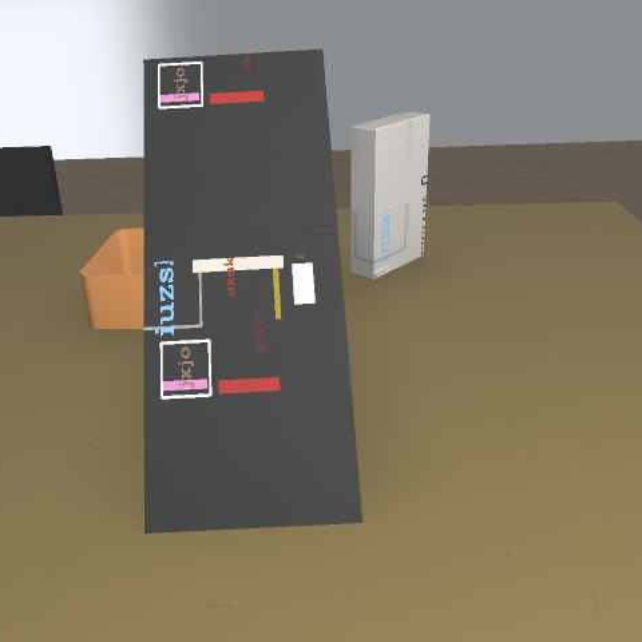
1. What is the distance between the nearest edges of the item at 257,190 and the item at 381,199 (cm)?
9
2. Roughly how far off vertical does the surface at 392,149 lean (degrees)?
0
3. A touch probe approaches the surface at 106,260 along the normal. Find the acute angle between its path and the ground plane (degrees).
0
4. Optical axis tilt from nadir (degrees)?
64
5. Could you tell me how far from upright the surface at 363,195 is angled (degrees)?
0
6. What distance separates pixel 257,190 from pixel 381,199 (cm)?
15
